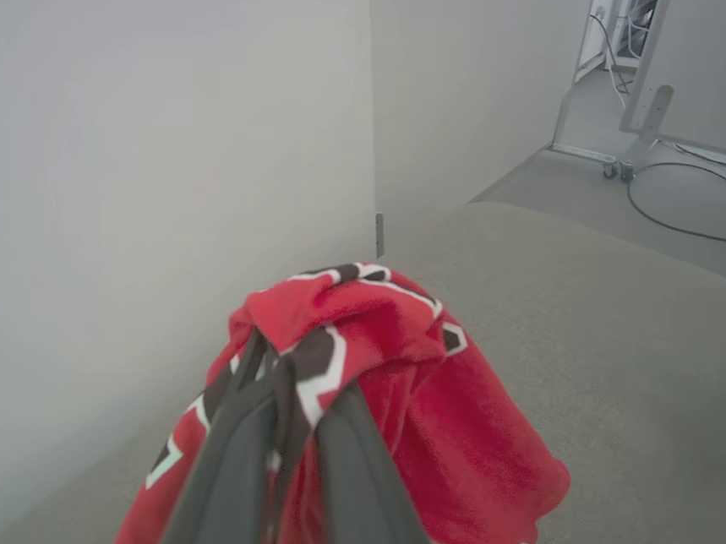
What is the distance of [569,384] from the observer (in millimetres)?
464

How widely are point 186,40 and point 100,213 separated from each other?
198 millimetres

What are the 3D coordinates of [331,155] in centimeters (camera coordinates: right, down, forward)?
(-4.6, -17.0, 59.9)

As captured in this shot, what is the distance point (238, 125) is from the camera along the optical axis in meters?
0.469

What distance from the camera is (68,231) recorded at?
0.375 meters

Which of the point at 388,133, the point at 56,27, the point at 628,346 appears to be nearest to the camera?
the point at 56,27

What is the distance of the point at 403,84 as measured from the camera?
0.691 m

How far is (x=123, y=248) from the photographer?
0.426 m

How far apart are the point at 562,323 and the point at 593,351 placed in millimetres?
48

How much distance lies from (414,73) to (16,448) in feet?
2.560

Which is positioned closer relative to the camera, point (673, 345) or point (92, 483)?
point (92, 483)

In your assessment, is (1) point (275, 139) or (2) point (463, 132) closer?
(1) point (275, 139)

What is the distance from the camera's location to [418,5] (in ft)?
2.111

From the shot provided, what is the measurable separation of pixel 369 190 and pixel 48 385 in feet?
1.732

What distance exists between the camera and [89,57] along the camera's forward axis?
32.9 cm

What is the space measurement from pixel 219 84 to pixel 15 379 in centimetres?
39.2

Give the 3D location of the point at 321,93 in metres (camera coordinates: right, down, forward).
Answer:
(-0.055, -0.237, 0.540)

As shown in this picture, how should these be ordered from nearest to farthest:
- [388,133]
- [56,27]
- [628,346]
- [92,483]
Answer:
1. [56,27]
2. [92,483]
3. [628,346]
4. [388,133]

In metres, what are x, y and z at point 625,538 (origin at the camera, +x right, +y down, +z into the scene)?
(0.206, 0.210, 0.356)

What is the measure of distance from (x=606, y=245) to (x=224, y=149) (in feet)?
1.886

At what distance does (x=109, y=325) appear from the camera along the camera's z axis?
17.69 inches

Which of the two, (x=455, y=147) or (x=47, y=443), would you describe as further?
(x=455, y=147)

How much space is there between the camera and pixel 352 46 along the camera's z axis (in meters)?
0.545
